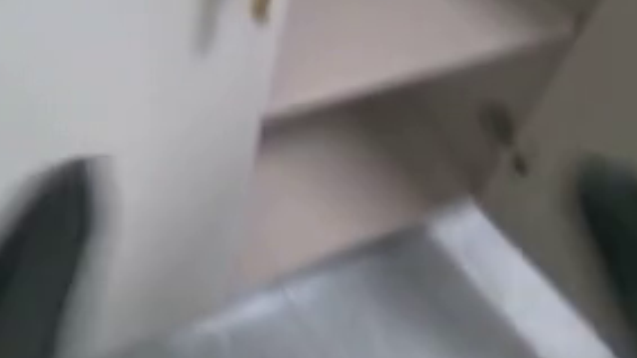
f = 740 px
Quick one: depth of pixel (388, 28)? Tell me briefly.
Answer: 71.3 cm or so.
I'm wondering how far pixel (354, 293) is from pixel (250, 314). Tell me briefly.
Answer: Close to 14.1 cm.
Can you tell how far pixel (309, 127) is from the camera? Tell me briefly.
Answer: Looks like 99.1 cm.
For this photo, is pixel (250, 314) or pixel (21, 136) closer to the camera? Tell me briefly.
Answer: Pixel (21, 136) is closer to the camera.
